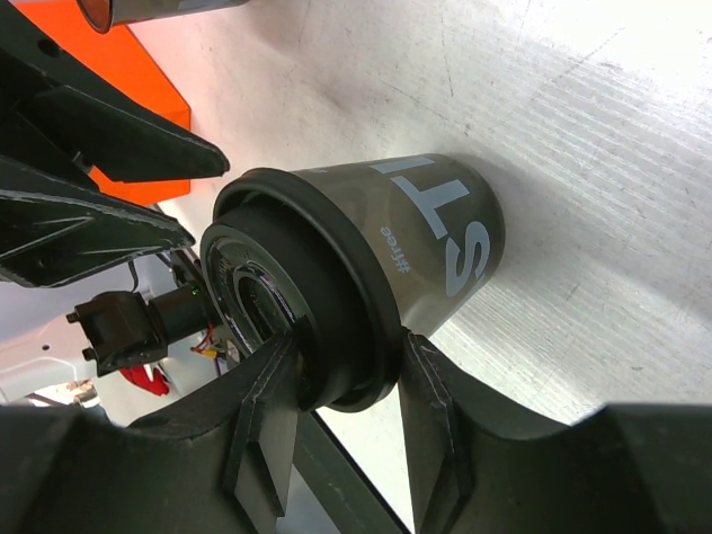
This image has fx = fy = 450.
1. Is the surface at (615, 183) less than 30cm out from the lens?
Yes
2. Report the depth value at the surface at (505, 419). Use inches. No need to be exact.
Approximately 3in
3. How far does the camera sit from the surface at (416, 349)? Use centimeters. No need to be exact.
Approximately 12cm
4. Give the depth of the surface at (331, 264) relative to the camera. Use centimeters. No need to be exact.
Approximately 12cm
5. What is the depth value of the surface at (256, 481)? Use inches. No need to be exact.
Approximately 3in
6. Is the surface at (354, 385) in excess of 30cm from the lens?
No
